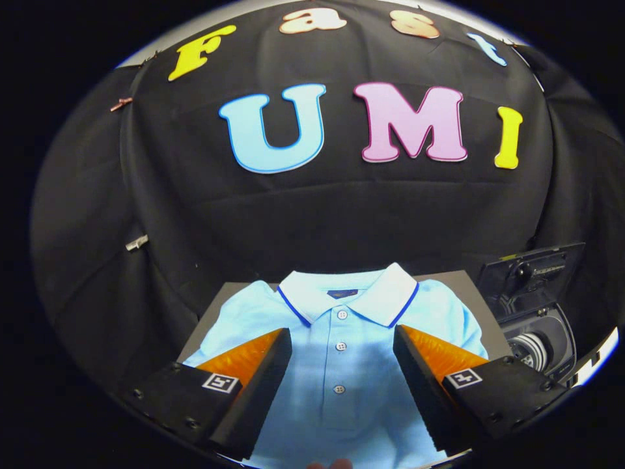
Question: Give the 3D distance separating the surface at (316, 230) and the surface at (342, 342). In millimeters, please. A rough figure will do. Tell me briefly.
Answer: The distance separating the surface at (316, 230) and the surface at (342, 342) is roughly 581 mm.

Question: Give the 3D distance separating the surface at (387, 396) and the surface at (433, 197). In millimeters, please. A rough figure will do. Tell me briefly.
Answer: The distance separating the surface at (387, 396) and the surface at (433, 197) is roughly 692 mm.

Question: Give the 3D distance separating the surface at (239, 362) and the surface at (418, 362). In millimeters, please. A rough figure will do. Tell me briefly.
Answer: The distance separating the surface at (239, 362) and the surface at (418, 362) is roughly 95 mm.

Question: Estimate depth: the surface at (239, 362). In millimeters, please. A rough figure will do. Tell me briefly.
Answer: Seen from the camera, the surface at (239, 362) lies at a depth of 91 mm.

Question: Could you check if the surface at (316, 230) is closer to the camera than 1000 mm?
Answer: Yep.

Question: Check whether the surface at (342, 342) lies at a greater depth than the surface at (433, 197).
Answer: Nope.

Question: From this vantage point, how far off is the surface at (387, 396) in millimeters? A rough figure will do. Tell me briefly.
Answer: Relative to the camera, the surface at (387, 396) sits at a depth of 106 mm.

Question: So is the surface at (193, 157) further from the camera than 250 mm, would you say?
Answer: Yep.

